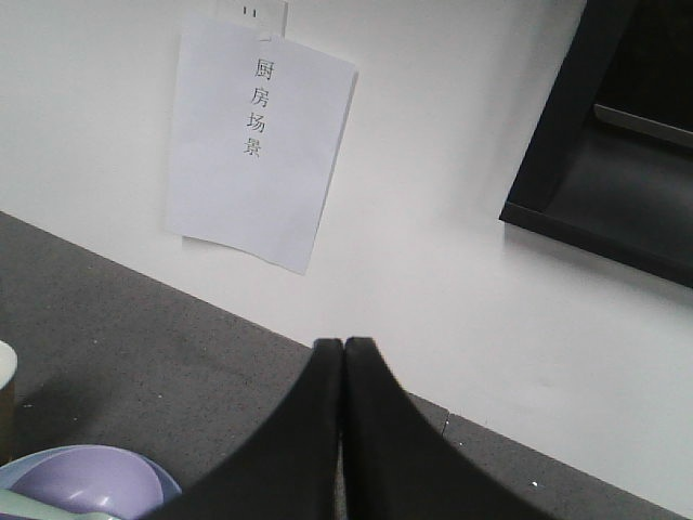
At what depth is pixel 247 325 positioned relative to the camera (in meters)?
0.773

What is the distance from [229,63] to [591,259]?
0.456 m

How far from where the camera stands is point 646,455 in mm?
630

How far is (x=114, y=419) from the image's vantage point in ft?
1.950

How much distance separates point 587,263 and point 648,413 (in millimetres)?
192

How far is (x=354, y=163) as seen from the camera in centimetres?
62.7

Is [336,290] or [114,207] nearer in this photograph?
[336,290]

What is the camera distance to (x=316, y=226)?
0.681 meters

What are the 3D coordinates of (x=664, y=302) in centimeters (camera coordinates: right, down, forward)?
(32.0, 6.0, 55.7)

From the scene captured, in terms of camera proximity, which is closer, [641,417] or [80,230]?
[641,417]

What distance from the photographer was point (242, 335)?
0.753m

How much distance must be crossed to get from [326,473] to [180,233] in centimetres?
71.2

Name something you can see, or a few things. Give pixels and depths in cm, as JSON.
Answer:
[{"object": "dark cabinet", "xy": [617, 129], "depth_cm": 46.7}, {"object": "bowl", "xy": [81, 481], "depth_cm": 50.8}]

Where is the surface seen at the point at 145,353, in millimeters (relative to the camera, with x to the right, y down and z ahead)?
(-261, 140, 689)

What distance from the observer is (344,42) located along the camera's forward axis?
1.894ft

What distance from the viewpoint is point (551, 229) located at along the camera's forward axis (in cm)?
51.0

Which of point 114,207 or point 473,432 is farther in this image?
point 114,207

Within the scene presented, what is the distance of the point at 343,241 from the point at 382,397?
58.7cm
